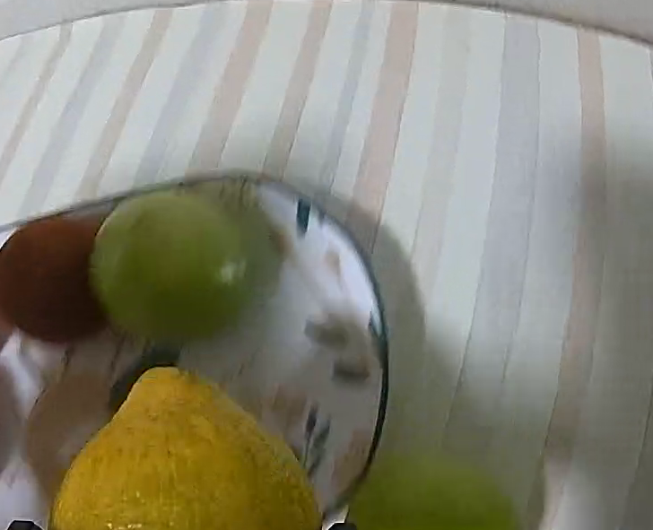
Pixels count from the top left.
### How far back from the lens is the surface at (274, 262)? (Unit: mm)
216 mm

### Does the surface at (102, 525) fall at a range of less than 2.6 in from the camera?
no

